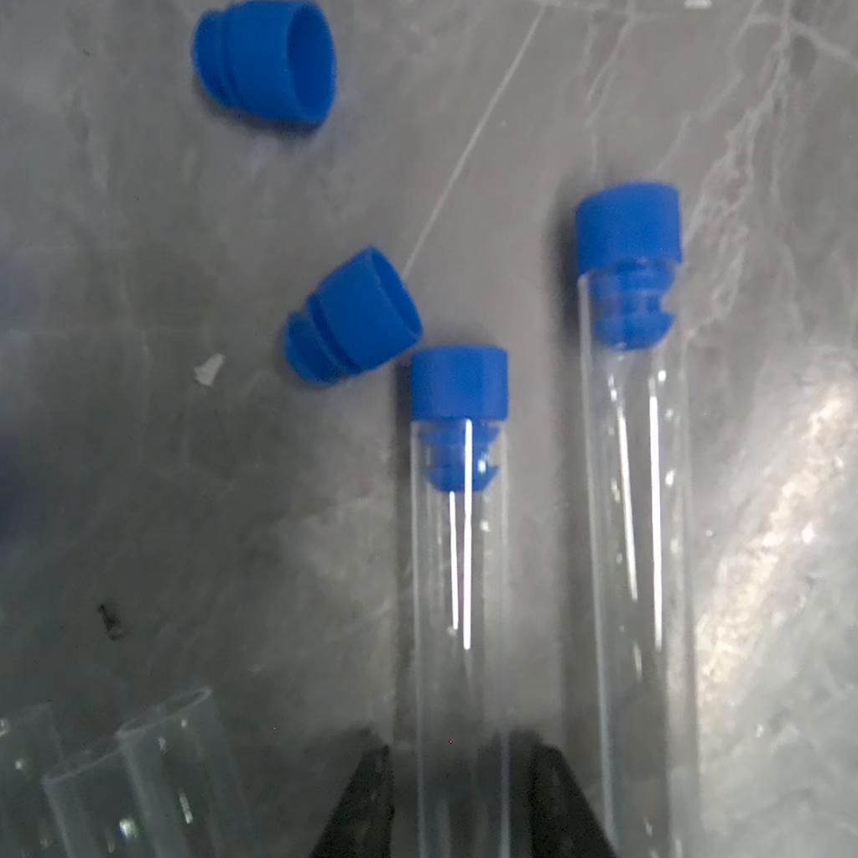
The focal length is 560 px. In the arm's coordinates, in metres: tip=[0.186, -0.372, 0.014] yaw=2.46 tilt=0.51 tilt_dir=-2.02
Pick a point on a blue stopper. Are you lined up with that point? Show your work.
Blue stopper: pixel (263, 45)
Going straight down, the gripper lands at: (474, 769)
Error right in the image ≈ -0.030 m
Error up in the image ≈ 0.108 m
Image right, in the arm's axes = (cos(yaw), sin(yaw)) = (cos(2.46), sin(2.46)) = (-0.777, 0.630)
Image up, in the arm's axes = (-sin(yaw), cos(yaw)) = (-0.630, -0.777)
Move = error right × image right + error up × image up = -0.030 × (-0.777, 0.630) + 0.108 × (-0.630, -0.777) = (-0.045, -0.103) m
Target = tip + move = (0.186, -0.372) + (-0.045, -0.103) = (0.141, -0.475) m
Distance to move = √((-0.045)² + (-0.103)²) = 0.112 m
Lined up (within 0.02 m)? 0.112 ≥ 0.02, so no
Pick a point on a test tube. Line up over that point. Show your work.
Test tube: pixel (459, 377)
Going straight down, the gripper lands at: (474, 769)
Error right in the image ≈ -0.001 m
Error up in the image ≈ 0.061 m
Image right, in the arm's axes = (cos(yaw), sin(yaw)) = (cos(2.46), sin(2.46)) = (-0.777, 0.630)
Image up, in the arm's axes = (-sin(yaw), cos(yaw)) = (-0.630, -0.777)
Move = error right × image right + error up × image up = -0.001 × (-0.777, 0.630) + 0.061 × (-0.630, -0.777) = (-0.038, -0.048) m
Target = tip + move = (0.186, -0.372) + (-0.038, -0.048) = (0.148, -0.420) m
Distance to move = √((-0.038)² + (-0.048)²) = 0.061 m
Already lined up (within 0.02 m)? 0.061 ≥ 0.02, so no
